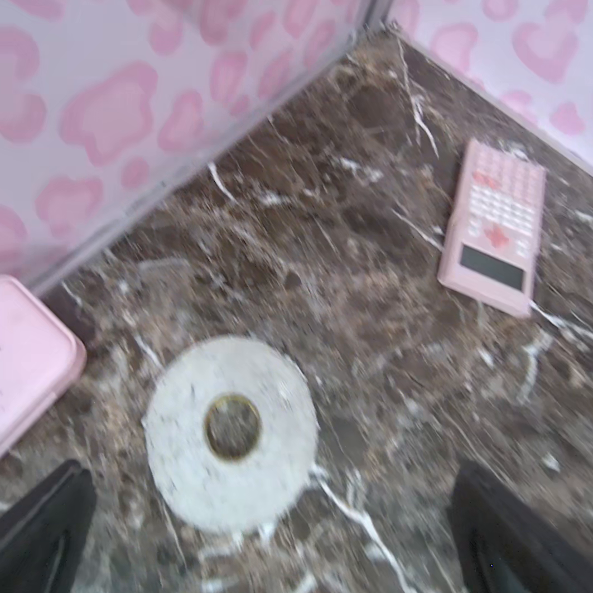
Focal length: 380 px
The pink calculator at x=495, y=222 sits 35 centimetres from the camera.
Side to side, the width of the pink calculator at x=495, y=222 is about 9 centimetres.
